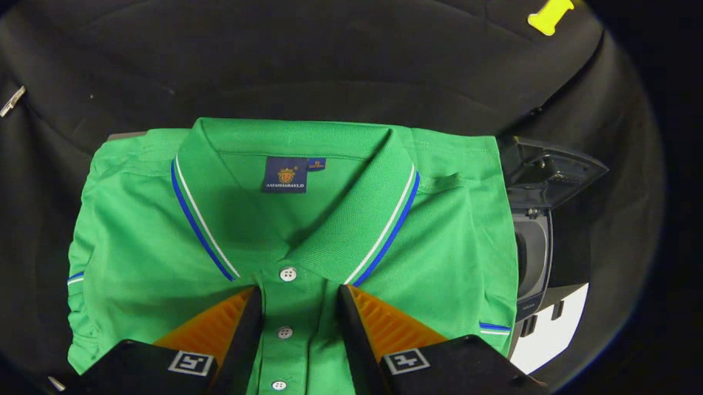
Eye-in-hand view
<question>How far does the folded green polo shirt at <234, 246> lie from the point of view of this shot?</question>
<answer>The depth is 14.3 cm.</answer>
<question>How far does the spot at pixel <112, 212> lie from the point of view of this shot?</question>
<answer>The depth is 12.9 cm.</answer>
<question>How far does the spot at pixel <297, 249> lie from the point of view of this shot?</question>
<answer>The depth is 14.9 cm.</answer>
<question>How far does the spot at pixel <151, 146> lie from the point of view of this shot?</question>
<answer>The depth is 16.7 cm.</answer>
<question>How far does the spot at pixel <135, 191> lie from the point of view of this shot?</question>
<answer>The depth is 14.4 cm.</answer>
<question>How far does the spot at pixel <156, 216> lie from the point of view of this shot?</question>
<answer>The depth is 14.3 cm.</answer>
